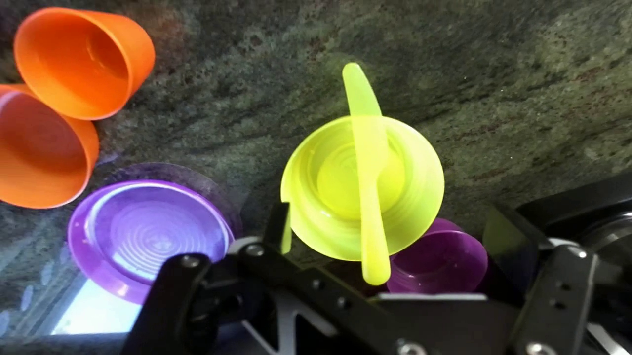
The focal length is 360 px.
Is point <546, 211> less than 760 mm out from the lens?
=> yes
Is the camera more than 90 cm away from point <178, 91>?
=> no
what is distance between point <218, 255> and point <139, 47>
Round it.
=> Around 25 cm.
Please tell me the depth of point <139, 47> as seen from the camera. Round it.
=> The depth is 29 cm.
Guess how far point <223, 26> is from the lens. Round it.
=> Around 33 cm.
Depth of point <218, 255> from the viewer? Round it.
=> That's 44 cm.
